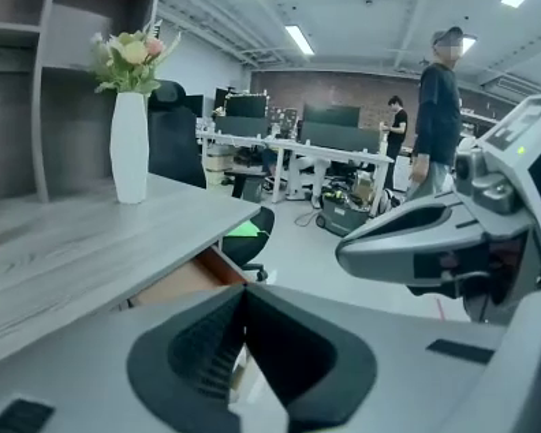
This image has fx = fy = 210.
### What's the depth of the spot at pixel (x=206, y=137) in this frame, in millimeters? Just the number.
2770

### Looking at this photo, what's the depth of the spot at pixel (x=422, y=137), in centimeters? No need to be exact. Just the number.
118

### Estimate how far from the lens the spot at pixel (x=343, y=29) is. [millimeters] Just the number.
2705

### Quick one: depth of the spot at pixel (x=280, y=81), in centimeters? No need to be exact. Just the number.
441

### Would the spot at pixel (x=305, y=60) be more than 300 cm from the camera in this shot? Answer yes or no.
yes

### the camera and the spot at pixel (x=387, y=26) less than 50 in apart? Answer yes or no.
no

